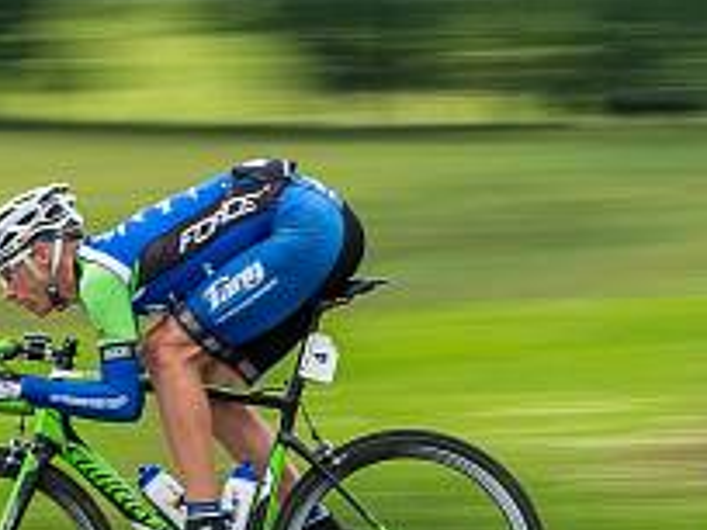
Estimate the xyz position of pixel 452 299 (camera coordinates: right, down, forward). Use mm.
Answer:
(905, 318, 28886)

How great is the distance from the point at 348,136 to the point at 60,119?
4.50 metres

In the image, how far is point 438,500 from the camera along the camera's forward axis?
8.83 m

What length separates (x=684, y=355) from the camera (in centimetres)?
1923

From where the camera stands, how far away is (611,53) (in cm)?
5244

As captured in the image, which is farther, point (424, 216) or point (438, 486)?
point (424, 216)

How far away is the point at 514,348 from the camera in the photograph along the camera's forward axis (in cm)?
2042

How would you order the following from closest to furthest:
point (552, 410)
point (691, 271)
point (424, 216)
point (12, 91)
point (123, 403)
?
point (123, 403)
point (552, 410)
point (691, 271)
point (424, 216)
point (12, 91)

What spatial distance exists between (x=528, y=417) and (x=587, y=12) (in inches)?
1433

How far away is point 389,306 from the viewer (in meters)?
27.0

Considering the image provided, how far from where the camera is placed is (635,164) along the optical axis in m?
43.2

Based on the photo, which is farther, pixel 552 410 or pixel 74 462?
pixel 552 410

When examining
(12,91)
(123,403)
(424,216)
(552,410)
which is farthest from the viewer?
(12,91)

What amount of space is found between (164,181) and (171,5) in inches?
647

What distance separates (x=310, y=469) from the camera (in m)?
8.91

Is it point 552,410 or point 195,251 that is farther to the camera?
point 552,410

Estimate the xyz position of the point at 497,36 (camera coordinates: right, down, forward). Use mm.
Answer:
(2436, -3877, 53299)

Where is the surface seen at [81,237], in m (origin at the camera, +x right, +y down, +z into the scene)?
(-0.76, -0.08, 8.85)

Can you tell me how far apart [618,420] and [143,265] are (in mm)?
7662

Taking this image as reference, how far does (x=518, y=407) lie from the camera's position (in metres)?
17.4

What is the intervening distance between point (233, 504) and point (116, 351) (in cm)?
55

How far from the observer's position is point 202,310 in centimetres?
884

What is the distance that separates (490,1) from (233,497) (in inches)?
1776
